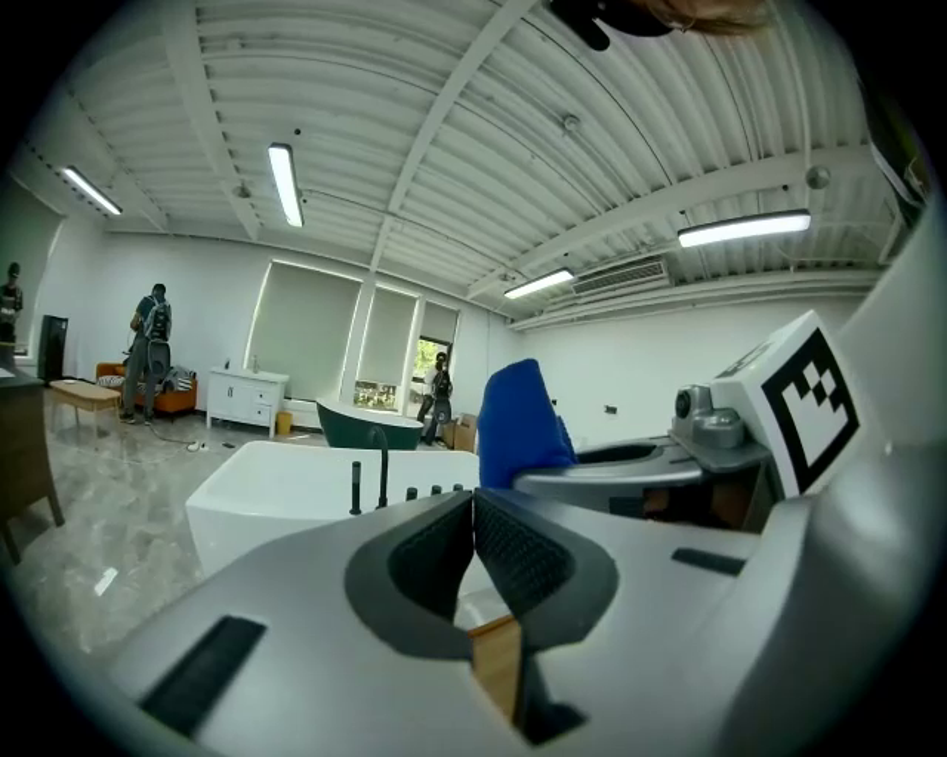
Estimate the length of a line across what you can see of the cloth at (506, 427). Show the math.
Actual size ≈ 4.9 cm
Edges: (478, 438), (553, 410)
Size in the image = √((553 - 478)² + (438 - 410)²) = 80 px
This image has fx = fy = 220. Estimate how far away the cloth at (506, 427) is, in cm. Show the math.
Depth = focal length × actual size / size in the image = 220 × 4.9 / 80 = 13.5 cm
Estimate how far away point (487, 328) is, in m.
4.432
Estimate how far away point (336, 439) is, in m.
2.018
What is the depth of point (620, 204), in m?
1.521
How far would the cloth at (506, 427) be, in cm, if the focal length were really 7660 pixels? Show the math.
Depth = focal length × actual size / size in the image = 7660 × 4.9 / 80 = 469.2 cm
